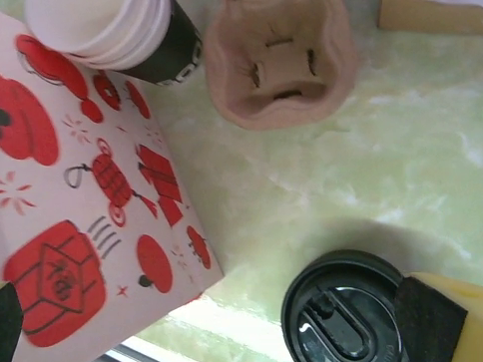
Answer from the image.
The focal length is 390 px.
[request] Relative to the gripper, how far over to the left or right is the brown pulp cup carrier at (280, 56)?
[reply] 0.064 metres right, approximately.
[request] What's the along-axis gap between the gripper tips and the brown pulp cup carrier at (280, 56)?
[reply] Close to 0.249 metres.
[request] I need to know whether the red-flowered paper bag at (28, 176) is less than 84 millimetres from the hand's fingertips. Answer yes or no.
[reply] No.
